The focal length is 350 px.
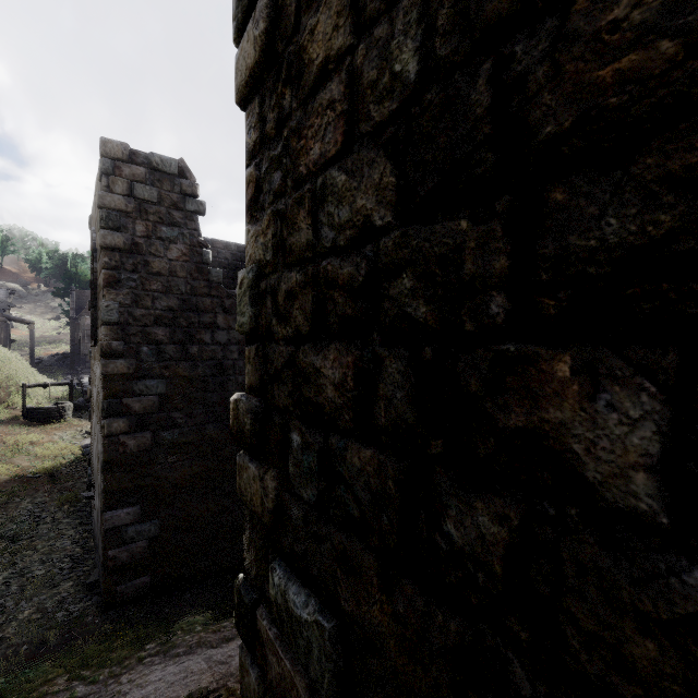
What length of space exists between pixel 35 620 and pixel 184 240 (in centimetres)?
870

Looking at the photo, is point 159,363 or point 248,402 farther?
point 159,363

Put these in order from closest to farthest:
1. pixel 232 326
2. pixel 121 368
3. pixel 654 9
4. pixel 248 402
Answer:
pixel 654 9 → pixel 248 402 → pixel 121 368 → pixel 232 326

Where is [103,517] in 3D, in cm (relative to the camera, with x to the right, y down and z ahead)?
(-546, 374, 775)

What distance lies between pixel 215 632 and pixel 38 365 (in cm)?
4491

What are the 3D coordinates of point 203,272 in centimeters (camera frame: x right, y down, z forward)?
(-377, -199, 903)

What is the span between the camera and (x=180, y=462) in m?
8.70

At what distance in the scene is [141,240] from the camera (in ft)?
26.8

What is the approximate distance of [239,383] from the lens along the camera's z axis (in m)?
9.62

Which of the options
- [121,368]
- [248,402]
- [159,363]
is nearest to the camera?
[248,402]

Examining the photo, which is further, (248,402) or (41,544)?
(41,544)

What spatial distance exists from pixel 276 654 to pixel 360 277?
2.12 m

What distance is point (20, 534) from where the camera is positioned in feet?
33.8

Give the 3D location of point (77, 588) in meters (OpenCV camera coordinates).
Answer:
(-6.52, 5.76, 8.39)

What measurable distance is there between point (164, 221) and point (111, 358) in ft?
11.3

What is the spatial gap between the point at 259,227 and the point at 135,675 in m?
8.09

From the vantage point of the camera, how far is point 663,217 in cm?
69

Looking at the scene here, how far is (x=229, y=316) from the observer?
9461 millimetres

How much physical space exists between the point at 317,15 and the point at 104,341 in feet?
26.5

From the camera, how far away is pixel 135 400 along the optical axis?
26.4 ft

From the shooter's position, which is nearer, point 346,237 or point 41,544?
point 346,237

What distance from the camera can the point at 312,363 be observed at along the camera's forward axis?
1744mm

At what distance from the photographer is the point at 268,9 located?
2.08 meters
